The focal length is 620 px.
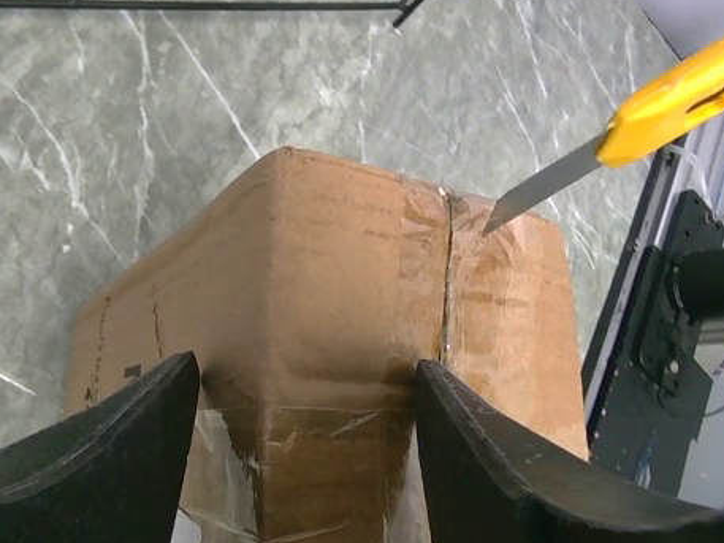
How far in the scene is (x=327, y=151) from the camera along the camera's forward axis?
1.330ft

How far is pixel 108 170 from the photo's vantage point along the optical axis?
327mm

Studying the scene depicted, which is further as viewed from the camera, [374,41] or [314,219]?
[374,41]

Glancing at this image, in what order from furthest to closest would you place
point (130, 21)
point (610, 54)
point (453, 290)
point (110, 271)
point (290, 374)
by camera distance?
point (610, 54) > point (130, 21) > point (110, 271) > point (453, 290) > point (290, 374)

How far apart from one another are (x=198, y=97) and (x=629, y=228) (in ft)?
1.32

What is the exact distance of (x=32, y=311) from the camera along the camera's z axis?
29.5cm

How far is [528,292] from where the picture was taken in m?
0.17

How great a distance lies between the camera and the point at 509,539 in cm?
7.0

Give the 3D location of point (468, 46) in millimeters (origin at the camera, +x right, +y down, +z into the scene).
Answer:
(82, -175, 494)

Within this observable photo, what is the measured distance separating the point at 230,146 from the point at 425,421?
0.907 ft

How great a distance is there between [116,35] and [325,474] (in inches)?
12.06

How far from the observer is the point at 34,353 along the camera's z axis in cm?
29.2

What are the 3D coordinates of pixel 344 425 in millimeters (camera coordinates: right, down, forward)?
(-4, 32, 129)

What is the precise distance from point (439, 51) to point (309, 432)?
410 millimetres

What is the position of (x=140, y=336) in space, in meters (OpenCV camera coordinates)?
(-0.071, 0.021, 0.194)

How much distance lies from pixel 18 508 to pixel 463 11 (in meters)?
0.51

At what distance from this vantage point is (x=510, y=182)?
49.5cm

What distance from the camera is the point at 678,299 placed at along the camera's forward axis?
0.57m

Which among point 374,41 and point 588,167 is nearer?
point 588,167

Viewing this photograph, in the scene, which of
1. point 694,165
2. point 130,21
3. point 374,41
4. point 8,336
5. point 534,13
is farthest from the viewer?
point 694,165

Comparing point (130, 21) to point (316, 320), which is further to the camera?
point (130, 21)

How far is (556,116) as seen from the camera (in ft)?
1.77

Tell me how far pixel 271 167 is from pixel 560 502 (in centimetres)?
9.2
